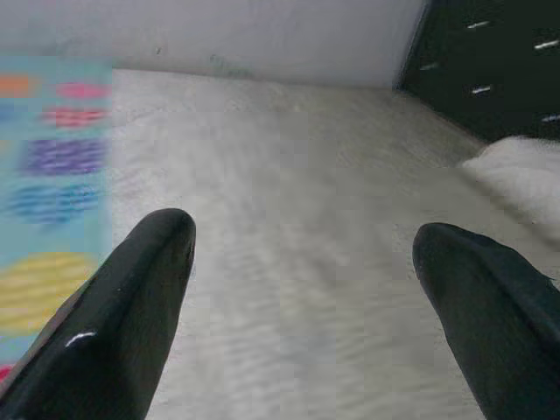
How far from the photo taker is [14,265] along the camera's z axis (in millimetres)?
489

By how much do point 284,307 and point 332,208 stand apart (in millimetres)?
270

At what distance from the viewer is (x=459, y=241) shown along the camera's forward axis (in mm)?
84

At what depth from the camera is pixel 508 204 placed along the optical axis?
0.893 metres

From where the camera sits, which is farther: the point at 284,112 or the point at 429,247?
the point at 284,112

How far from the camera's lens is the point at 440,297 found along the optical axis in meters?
0.091

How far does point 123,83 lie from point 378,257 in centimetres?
88.9

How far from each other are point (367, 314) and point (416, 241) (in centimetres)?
44.6

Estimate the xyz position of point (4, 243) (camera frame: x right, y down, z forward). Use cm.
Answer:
(-41.0, 4.9, 51.5)

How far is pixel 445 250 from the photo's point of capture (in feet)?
0.290

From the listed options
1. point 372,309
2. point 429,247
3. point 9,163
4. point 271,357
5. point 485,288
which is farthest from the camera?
point 9,163

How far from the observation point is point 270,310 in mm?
497

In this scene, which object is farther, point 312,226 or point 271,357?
point 312,226

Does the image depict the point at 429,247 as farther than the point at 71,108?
No

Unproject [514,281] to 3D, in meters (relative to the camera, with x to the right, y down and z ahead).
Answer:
(0.045, 0.014, 0.068)

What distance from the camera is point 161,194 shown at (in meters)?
0.661

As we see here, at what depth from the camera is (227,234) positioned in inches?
23.70

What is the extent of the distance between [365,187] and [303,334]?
1.407 feet

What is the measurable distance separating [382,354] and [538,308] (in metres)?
0.451

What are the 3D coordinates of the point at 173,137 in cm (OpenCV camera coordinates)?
(-26.0, -17.3, 83.5)

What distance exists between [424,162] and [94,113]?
0.877 meters

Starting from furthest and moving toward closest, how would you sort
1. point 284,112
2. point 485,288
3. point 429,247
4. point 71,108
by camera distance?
point 284,112, point 71,108, point 429,247, point 485,288

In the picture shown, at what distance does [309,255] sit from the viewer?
596mm
